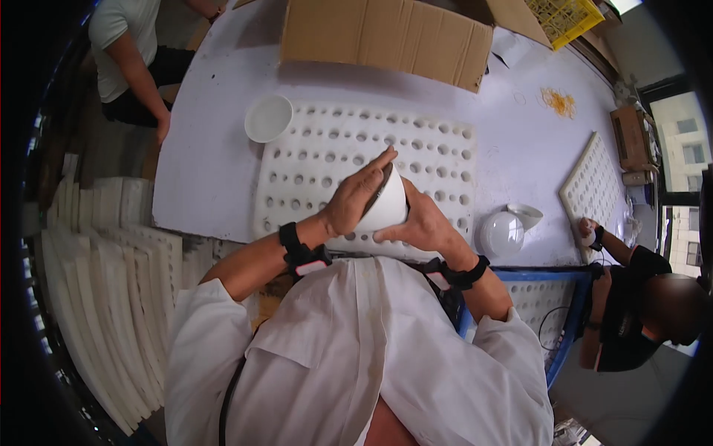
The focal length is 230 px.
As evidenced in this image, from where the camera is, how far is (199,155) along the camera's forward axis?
52.0cm

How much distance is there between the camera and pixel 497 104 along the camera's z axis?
1.916ft

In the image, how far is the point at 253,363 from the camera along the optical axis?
0.16m

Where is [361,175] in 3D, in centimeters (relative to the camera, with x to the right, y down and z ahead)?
(-1.1, -6.0, 29.2)

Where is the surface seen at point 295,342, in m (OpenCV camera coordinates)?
(-0.073, 0.117, 0.193)

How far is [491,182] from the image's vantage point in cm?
59.2

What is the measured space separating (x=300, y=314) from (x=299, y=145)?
1.339 ft

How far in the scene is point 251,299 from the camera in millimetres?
1118

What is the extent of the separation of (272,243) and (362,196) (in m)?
0.14

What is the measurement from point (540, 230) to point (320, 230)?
0.71 m

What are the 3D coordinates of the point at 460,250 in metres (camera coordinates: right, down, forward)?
(0.133, 0.041, 0.313)

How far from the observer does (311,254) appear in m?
0.34

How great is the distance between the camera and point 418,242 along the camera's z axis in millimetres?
316

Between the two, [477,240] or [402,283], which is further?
[477,240]

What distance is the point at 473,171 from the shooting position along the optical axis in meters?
0.55

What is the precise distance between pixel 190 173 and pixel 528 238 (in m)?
1.07

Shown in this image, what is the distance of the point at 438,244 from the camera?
12.23 inches

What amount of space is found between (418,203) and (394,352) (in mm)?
197

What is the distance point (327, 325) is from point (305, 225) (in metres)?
0.13
